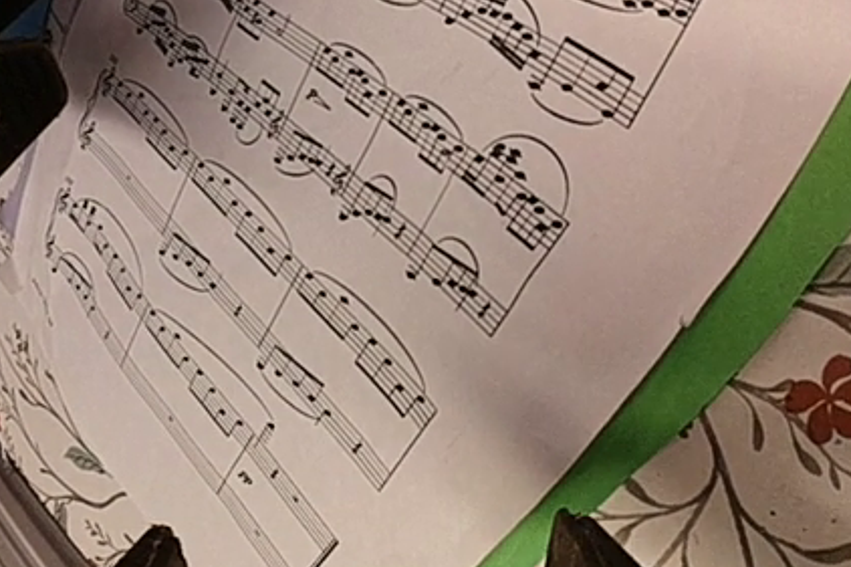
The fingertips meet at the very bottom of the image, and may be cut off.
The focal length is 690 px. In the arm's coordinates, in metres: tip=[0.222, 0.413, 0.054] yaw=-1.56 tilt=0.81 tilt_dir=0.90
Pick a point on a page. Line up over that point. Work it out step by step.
Page: at (470, 33)
Spot straight below the gripper: (506, 473)
Error right in the picture ≈ -0.005 m
Error up in the picture ≈ 0.087 m
Picture right, in the arm's axes = (cos(yaw), sin(yaw)) = (cos(-1.56), sin(-1.56)) = (0.011, -1.000)
Picture up, in the arm's axes = (-sin(yaw), cos(yaw)) = (1.000, 0.011)
Move = error right × picture right + error up × picture up = -0.005 × (0.011, -1.000) + 0.087 × (1.000, 0.011) = (0.087, 0.006) m
Target = tip + move = (0.222, 0.413) + (0.087, 0.006) = (0.309, 0.419) m
Length of the move = √(0.087² + 0.006²) = 0.087 m
Already lined up (within 0.02 m)? 0.087 ≥ 0.02, so no
